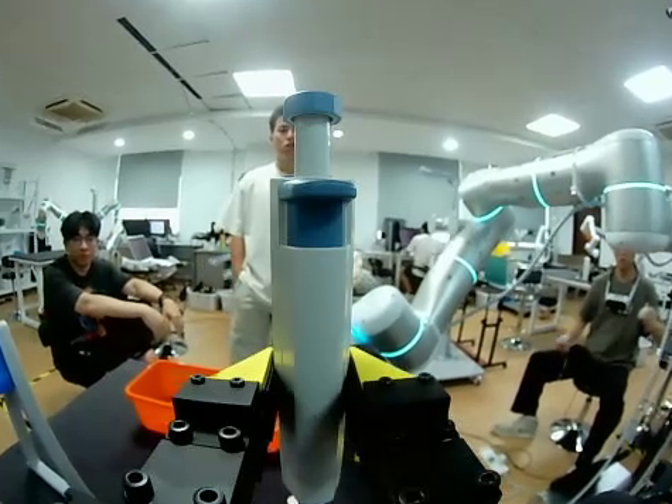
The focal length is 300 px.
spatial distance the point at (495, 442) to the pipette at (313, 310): 1.8 m
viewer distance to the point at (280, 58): 2.3 m
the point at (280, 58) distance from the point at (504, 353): 3.5 m
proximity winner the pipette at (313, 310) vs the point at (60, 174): the pipette at (313, 310)
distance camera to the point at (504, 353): 2.5 m
